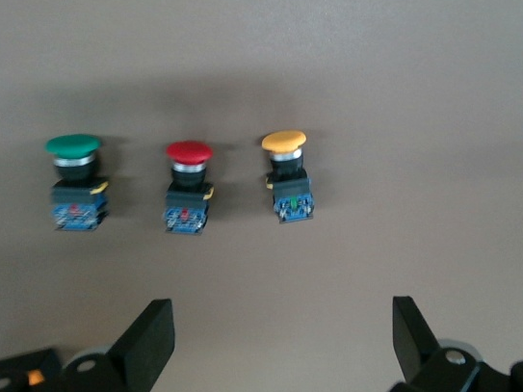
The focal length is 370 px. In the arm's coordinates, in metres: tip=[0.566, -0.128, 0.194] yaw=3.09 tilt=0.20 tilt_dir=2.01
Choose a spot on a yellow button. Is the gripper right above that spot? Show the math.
Yellow button: pixel (287, 142)
Where the gripper would land: (274, 178)
Error right in the picture ~ 0.012 m
Error up in the picture ~ 0.034 m
Picture right, in the arm's axes = (cos(yaw), sin(yaw)) = (cos(3.09), sin(3.09)) = (-0.999, 0.052)
Picture up, in the arm's axes = (-sin(yaw), cos(yaw)) = (-0.052, -0.999)
Move = error right * picture right + error up * picture up = 0.012 * (-0.999, 0.052) + 0.034 * (-0.052, -0.999) = (-0.014, -0.033) m
New position = tip + move = (0.566, -0.128) + (-0.014, -0.033) = (0.552, -0.161) m
Distance to move = sqrt((-0.014)**2 + (-0.033)**2) = 0.036 m
Lined up (within 0.02 m)? 0.036 >= 0.02, so no
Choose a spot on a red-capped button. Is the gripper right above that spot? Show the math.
Red-capped button: pixel (188, 152)
Where the gripper would land: (274, 178)
Error right in the picture ~ -0.073 m
Error up in the picture ~ 0.027 m
Picture right, in the arm's axes = (cos(yaw), sin(yaw)) = (cos(3.09), sin(3.09)) = (-0.999, 0.052)
Picture up, in the arm's axes = (-sin(yaw), cos(yaw)) = (-0.052, -0.999)
Move = error right * picture right + error up * picture up = -0.073 * (-0.999, 0.052) + 0.027 * (-0.052, -0.999) = (0.072, -0.031) m
New position = tip + move = (0.566, -0.128) + (0.072, -0.031) = (0.638, -0.159) m
Distance to move = sqrt(0.072**2 + (-0.031)**2) = 0.078 m
Lined up (within 0.02 m)? 0.078 >= 0.02, so no
